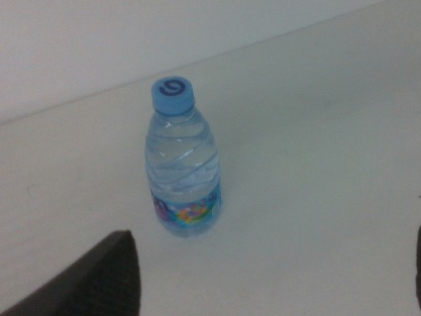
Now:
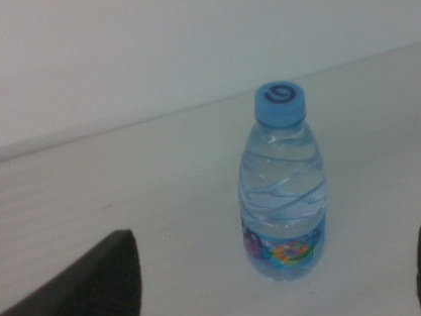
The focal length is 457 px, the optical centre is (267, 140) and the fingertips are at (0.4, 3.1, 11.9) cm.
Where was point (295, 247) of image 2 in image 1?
[195, 209]
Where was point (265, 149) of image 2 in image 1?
[163, 132]
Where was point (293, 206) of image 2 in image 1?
[191, 176]
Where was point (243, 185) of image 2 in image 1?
[149, 162]
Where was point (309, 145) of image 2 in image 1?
[200, 125]
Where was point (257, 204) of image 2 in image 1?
[162, 177]
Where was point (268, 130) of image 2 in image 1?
[164, 117]
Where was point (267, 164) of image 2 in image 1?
[166, 144]
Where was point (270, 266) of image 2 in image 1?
[177, 226]
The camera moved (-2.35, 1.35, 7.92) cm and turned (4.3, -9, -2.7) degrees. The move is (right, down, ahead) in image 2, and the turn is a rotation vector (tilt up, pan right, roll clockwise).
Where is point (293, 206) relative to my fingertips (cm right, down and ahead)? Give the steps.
Match in image 1: (191, 176)
Lens distortion: small
Without the rotation = (191, 176) rotated by (-4.3, 9, 2.7) degrees = (261, 208)
Parallax in x = 261 − 293 = -32 px
Pixels from centre = 261 − 267 = -6 px
Depth = (focal length × move right − pixels from centre × move ahead) / parallax = (457 × (-2.35) − (-6) × 7.92) / (-32) = (-1073.95 − (-47.52)) / (-32) = -1026.43 / (-32) = 32.1 cm
Right of the camera = (x − centre x) × depth / focal length = (293 − 267) × 32.1 / 457 = 1.8 cm
Down from the camera = (y − centre y) × depth / focal length = (206 − 140) × 32.1 / 457 = 4.6 cm
From the fingertips = (right, down, depth) − fingertips = (1.8, 4.6, 32.1) − (0.4, 3.1, 11.9) = (1.4, 1.5, 20.2) cm
Between the fingers? no
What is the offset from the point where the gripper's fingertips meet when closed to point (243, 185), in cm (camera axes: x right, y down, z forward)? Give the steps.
Match in image 1: (149, 162)
Lens distortion: small
Without the rotation = (149, 162) rotated by (-4.3, 9, 2.7) degrees = (221, 192)
Parallax in x = 221 − 243 = -22 px
Pixels from centre = 221 − 267 = -46 px
Depth = (focal length × move right − pixels from centre × move ahead) / parallax = (457 × (-2.35) − (-46) × 7.92) / (-22) = (-1073.95 − (-364.32)) / (-22) = -709.63 / (-22) = 32.3 cm
Right of the camera = (x − centre x) × depth / focal length = (243 − 267) × 32.3 / 457 = -1.7 cm
Down from the camera = (y − centre y) × depth / focal length = (185 − 140) × 32.3 / 457 = 3.2 cm
From the fingertips = (right, down, depth) − fingertips = (-1.7, 3.2, 32.3) − (0.4, 3.1, 11.9) = (-2.1, 0.1, 20.4) cm
Between the fingers? no
